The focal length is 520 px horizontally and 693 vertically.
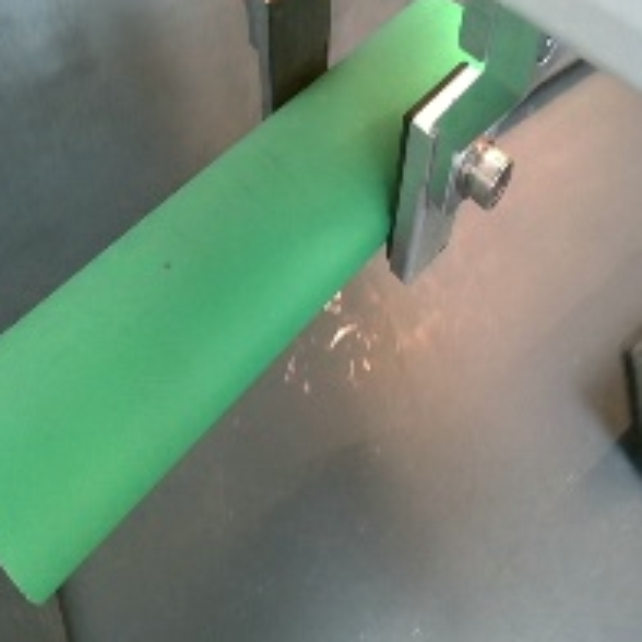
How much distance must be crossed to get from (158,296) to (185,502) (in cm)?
10.6

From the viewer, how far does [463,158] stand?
118 mm

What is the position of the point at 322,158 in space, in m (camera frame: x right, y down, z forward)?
(0.000, -0.031, 0.131)

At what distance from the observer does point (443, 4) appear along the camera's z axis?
16.0 cm

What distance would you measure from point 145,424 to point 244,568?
0.097 m

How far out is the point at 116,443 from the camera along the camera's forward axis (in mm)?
105

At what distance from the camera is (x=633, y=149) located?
0.970ft

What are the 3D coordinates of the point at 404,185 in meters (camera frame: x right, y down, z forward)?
(0.020, -0.025, 0.125)

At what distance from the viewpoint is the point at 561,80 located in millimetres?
322

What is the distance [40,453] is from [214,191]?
0.189ft

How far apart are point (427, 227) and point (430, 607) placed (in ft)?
0.361

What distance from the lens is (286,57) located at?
14.4 cm

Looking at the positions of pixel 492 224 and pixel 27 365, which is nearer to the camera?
pixel 27 365

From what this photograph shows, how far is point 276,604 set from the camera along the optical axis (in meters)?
0.185

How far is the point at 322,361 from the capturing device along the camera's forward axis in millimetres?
228

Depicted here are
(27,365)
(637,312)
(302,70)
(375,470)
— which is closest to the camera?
(27,365)

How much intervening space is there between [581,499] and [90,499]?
182 mm

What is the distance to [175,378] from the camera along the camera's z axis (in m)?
0.111

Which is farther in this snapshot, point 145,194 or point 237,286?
point 145,194

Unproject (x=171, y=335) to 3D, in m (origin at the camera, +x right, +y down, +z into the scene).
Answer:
(-0.032, 0.002, 0.111)

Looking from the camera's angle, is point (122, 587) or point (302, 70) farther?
point (122, 587)

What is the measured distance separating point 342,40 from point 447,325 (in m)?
0.116

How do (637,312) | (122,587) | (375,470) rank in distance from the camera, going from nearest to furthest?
(122,587) → (375,470) → (637,312)
